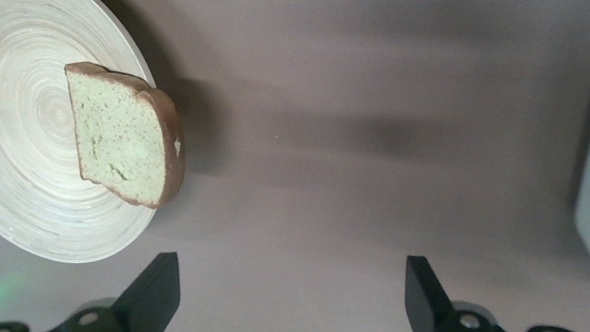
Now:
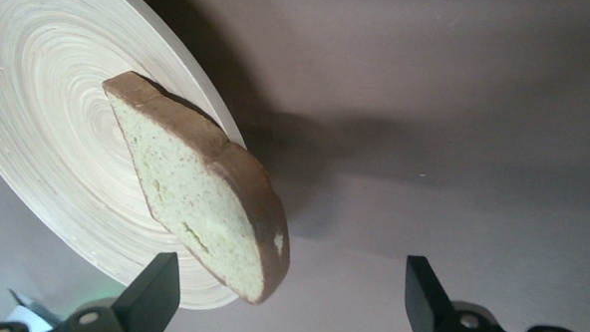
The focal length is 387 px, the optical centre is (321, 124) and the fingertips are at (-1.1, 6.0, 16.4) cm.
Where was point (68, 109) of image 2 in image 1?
[19, 98]
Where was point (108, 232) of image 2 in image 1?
[29, 209]
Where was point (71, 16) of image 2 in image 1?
[46, 21]
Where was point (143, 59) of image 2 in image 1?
[95, 49]
